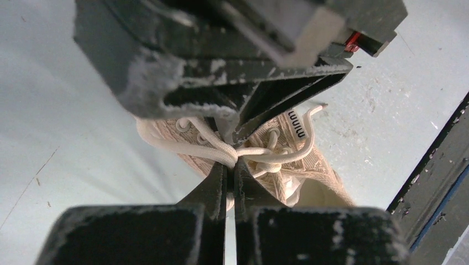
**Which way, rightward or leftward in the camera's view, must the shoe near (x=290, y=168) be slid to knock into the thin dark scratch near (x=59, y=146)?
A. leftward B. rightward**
A.

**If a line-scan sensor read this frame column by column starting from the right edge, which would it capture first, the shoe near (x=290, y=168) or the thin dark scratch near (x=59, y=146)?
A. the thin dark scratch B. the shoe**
B.

